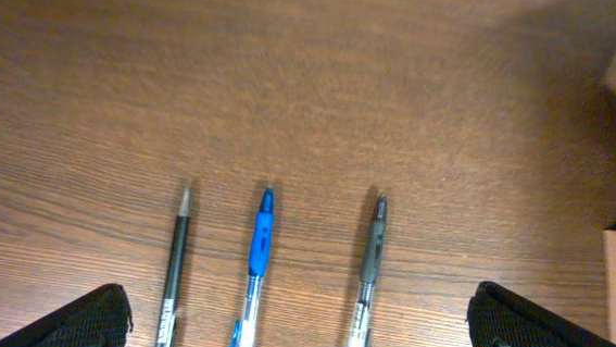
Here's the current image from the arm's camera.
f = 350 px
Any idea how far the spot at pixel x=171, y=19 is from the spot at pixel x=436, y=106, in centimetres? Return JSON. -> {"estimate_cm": 19.0}
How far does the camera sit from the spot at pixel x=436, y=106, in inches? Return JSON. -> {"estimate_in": 9.4}
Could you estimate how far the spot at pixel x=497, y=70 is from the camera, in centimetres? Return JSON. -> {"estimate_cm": 24.1}
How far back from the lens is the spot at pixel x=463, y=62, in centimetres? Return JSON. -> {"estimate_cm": 24.1}
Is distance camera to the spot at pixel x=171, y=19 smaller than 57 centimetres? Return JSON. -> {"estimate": true}
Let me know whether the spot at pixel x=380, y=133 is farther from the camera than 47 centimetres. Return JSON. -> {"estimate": false}
